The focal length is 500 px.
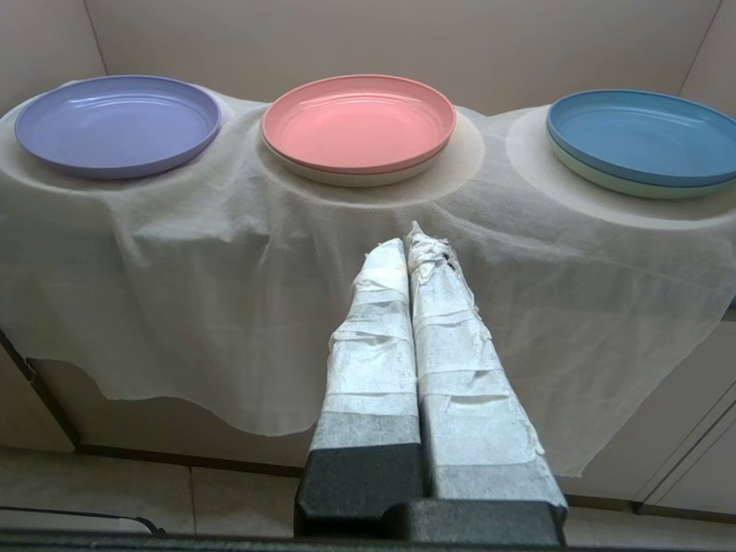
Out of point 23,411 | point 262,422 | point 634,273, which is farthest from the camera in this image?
point 23,411

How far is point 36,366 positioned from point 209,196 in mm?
335

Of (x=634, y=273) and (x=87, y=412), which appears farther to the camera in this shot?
(x=87, y=412)

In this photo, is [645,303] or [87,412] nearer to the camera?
[645,303]

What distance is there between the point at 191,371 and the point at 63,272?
15.8 cm

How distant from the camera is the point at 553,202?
0.465m

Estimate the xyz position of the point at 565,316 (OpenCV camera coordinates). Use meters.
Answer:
(0.188, 0.039, 0.473)

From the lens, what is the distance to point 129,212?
45.4 cm

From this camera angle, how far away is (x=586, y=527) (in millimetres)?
719

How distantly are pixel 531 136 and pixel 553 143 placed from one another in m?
0.036

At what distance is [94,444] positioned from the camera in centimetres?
74.1

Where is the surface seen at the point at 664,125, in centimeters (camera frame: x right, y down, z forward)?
(33.0, -16.8, 55.1)

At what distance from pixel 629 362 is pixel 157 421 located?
582 millimetres

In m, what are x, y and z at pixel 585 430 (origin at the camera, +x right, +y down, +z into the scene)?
(0.245, 0.174, 0.557)

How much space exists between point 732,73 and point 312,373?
1.928 ft

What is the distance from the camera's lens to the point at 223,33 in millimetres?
667

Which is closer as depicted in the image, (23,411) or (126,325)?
(126,325)

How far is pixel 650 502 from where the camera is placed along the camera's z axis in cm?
72.2

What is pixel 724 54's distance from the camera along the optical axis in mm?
589

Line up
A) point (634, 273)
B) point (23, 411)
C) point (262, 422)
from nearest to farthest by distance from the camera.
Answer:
point (634, 273) → point (262, 422) → point (23, 411)

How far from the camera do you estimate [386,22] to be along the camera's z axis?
642 mm

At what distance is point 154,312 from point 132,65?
41.8 cm

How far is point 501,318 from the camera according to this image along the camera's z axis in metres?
0.475
